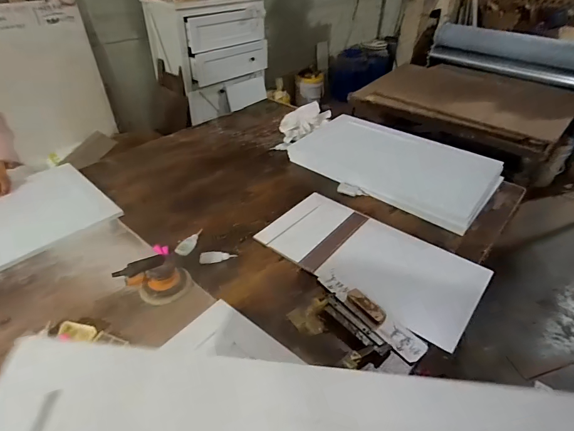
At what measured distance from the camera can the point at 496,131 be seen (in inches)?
96.48

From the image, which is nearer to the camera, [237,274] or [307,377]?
[307,377]

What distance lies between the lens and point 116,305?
825 millimetres

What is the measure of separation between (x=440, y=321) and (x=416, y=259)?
19.9cm

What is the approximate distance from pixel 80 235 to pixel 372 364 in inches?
36.37

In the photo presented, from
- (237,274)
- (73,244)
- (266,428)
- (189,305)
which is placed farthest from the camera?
(73,244)

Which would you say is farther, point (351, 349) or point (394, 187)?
point (394, 187)

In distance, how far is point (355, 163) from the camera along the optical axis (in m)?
1.503

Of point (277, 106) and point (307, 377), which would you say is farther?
point (277, 106)

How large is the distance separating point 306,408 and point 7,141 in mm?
1511

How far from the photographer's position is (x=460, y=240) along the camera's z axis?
1.096 metres

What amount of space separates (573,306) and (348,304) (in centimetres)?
227.9

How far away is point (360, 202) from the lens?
126.7 cm

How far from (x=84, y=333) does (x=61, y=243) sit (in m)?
0.420

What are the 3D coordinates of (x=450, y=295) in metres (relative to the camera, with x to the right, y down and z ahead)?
(0.479, 0.236, 1.041)

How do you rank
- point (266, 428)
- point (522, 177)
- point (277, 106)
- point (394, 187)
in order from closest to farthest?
point (266, 428), point (394, 187), point (277, 106), point (522, 177)

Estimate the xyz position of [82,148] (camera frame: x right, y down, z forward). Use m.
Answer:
(-1.468, -0.483, 2.546)

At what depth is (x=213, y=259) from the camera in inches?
38.05

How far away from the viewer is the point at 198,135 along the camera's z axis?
1646mm

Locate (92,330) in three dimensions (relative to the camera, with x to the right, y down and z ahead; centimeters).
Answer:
(-42.4, 25.1, 77.4)

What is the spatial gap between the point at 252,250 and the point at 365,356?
0.400 meters

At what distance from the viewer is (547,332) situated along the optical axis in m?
2.161

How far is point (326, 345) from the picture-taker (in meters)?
0.725
